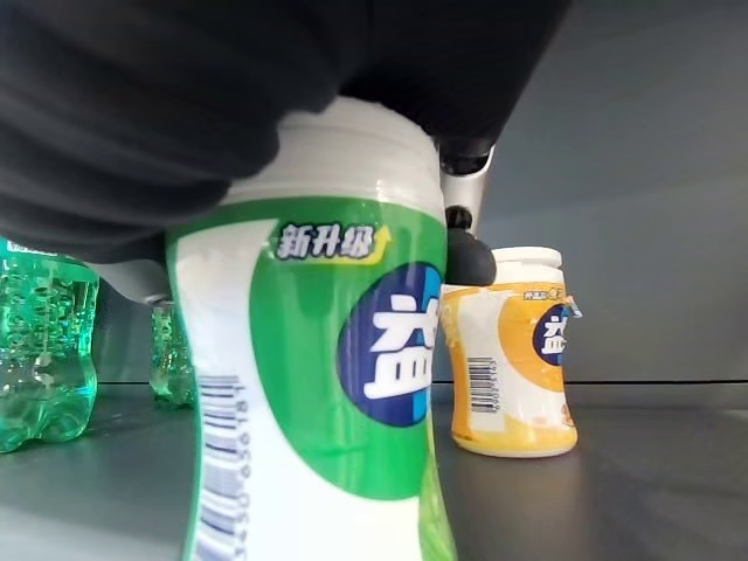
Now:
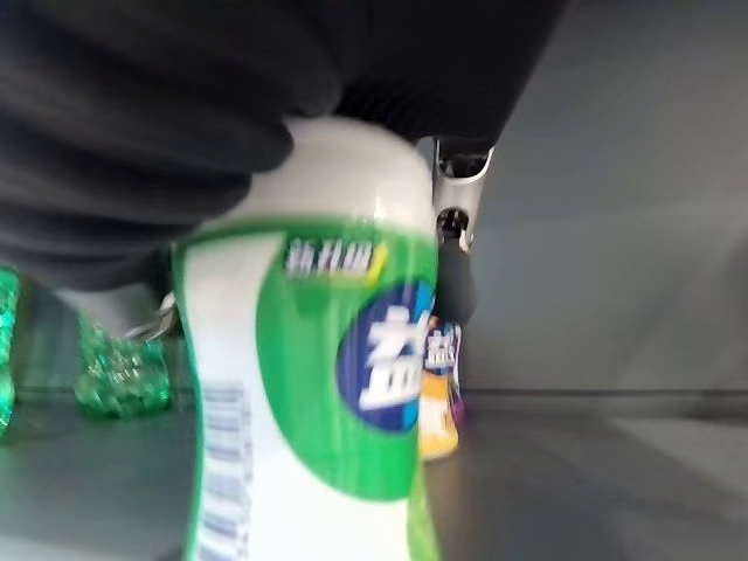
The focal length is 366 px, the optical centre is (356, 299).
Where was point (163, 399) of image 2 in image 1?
hidden
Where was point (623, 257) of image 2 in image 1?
[728, 233]
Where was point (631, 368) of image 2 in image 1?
[740, 356]
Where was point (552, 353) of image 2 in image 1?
[646, 341]
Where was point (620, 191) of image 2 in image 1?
[722, 159]
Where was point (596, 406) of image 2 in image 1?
[699, 398]
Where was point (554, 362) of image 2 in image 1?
[649, 351]
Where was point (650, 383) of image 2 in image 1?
out of view
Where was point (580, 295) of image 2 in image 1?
[679, 276]
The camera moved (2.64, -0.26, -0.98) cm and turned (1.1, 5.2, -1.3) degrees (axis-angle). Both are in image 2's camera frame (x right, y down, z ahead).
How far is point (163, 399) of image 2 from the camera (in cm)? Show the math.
Same point in image 1: hidden, so can't triangulate
Depth ≈ 30.8 cm
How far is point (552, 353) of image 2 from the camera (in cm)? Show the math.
Same point in image 1: (646, 341)
Lens distortion: small
Corrected for the turn = (646, 341) rotated by (-1.1, -5.2, 1.3) degrees = (595, 351)
Parallax in x = 595 − 552 = 43 px
Pixels from centre = 595 − 356 = 239 px
Depth = (focal length × move right − pixels from centre × move ahead) / parallax = (366 × 2.64 − 239 × (-0.98)) / 43 = (966.24 − (-234.22)) / 43 = 1200.46 / 43 = 27.9 cm
